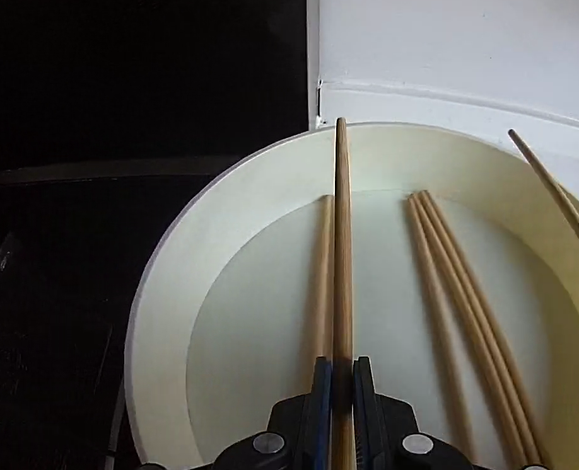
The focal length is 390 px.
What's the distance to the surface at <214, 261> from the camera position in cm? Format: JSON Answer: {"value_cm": 24.3}
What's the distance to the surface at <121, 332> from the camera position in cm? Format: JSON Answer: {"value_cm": 25.4}
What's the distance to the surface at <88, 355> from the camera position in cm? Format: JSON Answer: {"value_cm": 24.3}
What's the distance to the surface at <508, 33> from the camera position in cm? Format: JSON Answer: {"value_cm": 27.8}
